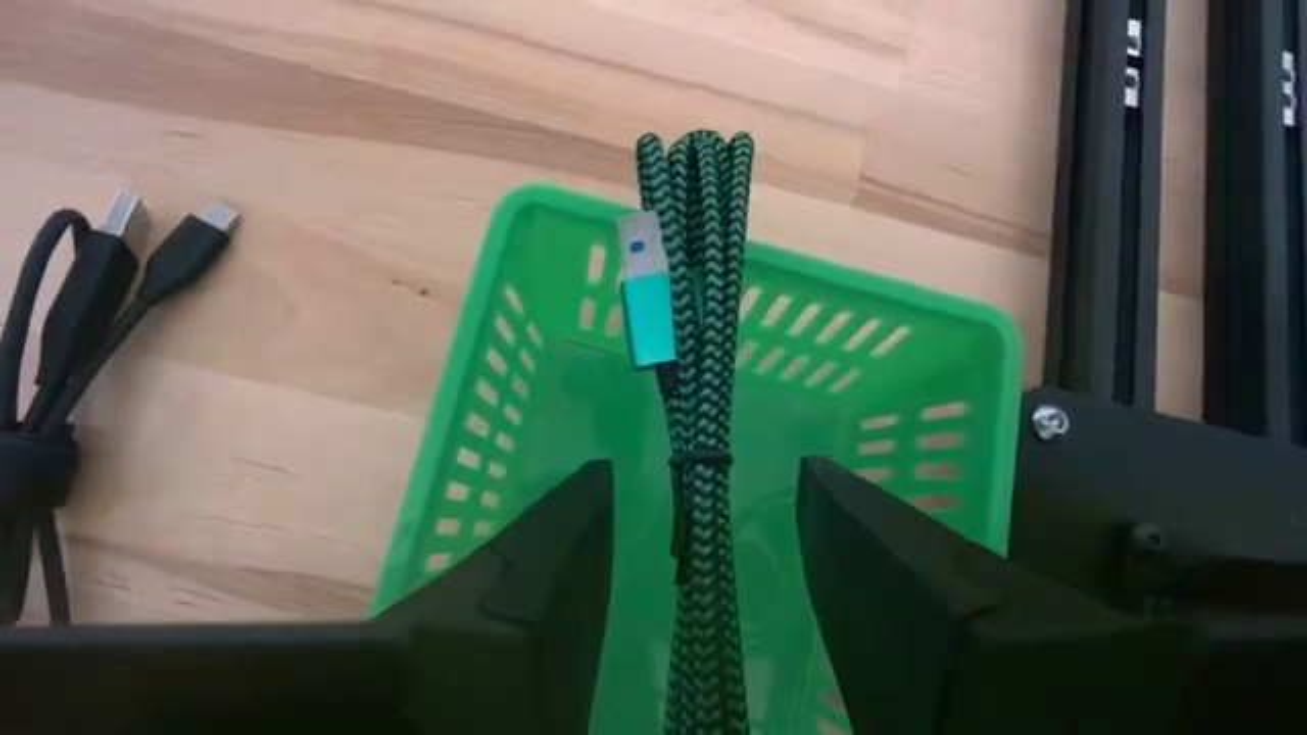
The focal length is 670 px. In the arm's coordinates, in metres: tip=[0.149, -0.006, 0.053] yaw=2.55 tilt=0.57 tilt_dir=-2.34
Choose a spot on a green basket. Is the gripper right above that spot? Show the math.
Green basket: at (879, 364)
Where the gripper would land: (711, 483)
Offset right in the picture ≈ 0.052 m
Offset up in the picture ≈ 0.030 m
Picture right, in the arm's axes = (cos(yaw), sin(yaw)) = (cos(2.55), sin(2.55)) = (-0.830, 0.558)
Picture up, in the arm's axes = (-sin(yaw), cos(yaw)) = (-0.558, -0.830)
Move = offset right * picture right + offset up * picture up = 0.052 * (-0.830, 0.558) + 0.030 * (-0.558, -0.830) = (-0.060, 0.004) m
Goal = tip + move = (0.149, -0.006) + (-0.060, 0.004) = (0.089, -0.002) m
Length of the move = sqrt((-0.060)^2 + 0.004^2) = 0.060 m
Lined up (within 0.02 m)? 0.060 >= 0.02, so no
